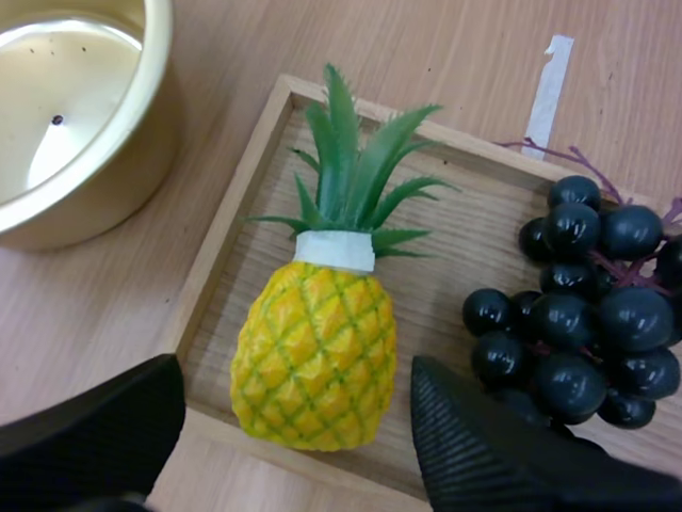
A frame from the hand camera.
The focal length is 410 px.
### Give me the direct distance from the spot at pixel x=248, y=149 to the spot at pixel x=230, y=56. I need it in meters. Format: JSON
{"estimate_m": 0.075}

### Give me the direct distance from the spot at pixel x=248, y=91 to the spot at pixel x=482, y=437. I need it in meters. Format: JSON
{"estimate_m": 0.207}

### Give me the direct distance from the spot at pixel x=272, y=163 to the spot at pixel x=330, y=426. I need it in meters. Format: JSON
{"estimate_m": 0.127}

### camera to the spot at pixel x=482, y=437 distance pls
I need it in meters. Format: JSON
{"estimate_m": 0.071}

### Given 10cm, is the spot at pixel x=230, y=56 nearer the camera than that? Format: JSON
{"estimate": false}

